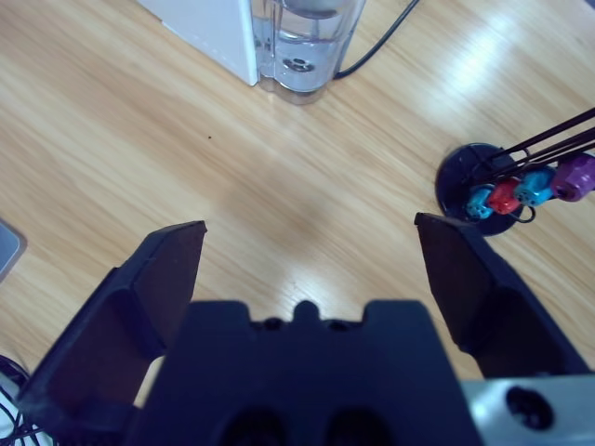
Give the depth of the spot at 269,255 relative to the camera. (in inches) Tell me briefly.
Looks like 11.7 inches.
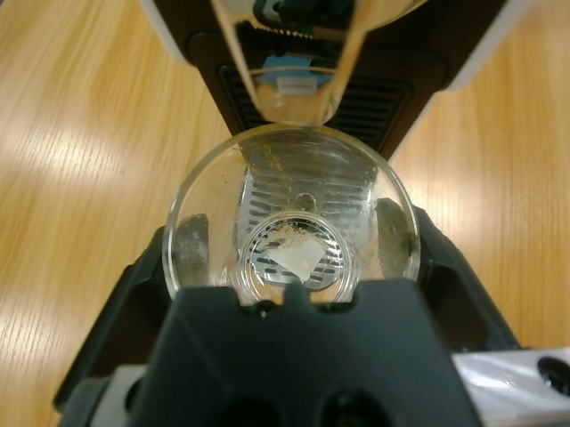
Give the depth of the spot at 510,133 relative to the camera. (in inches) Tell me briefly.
Looks like 8.1 inches.
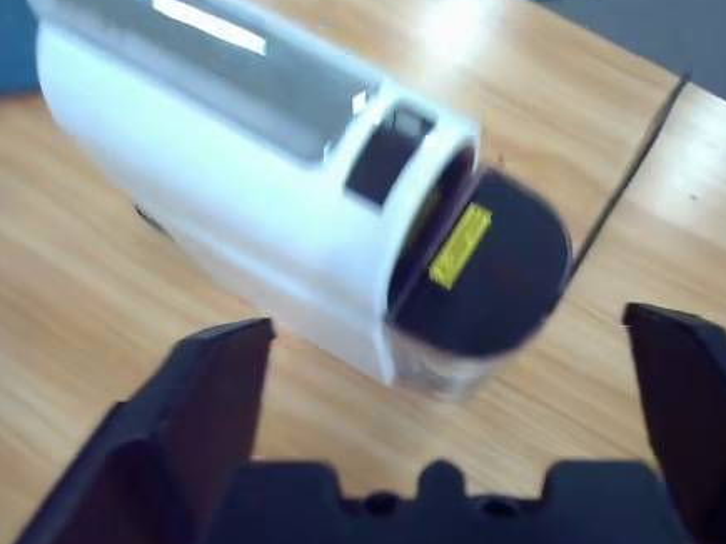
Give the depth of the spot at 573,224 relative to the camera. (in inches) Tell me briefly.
Looks like 17.2 inches.
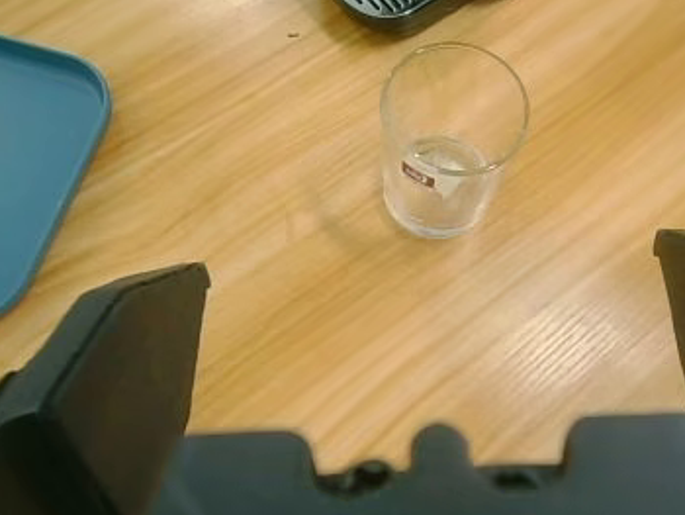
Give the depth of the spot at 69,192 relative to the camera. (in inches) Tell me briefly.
Looks like 13.8 inches.
